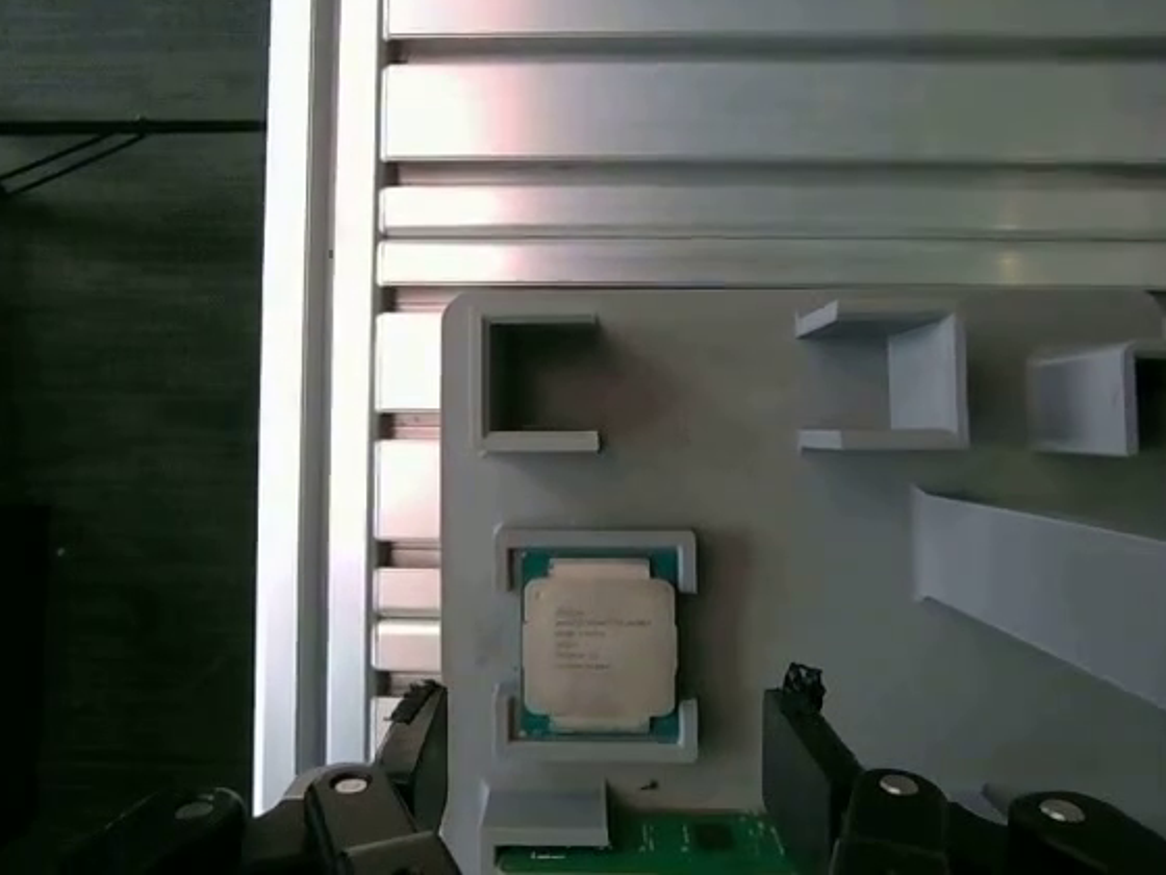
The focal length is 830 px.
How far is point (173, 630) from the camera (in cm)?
109.7
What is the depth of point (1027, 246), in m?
0.254
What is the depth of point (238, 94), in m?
1.137
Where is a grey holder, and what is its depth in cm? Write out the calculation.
Position in the image: (1129, 396)
Opposite edges: (1126, 344), (1126, 455)
Size in pixels = 455 - 344 = 111 px
Physical size ≈ 2.8 cm
Distance from the camera = focal length * physical size / size in pixels = 830 * 2.8 / 111 = 20.9 cm
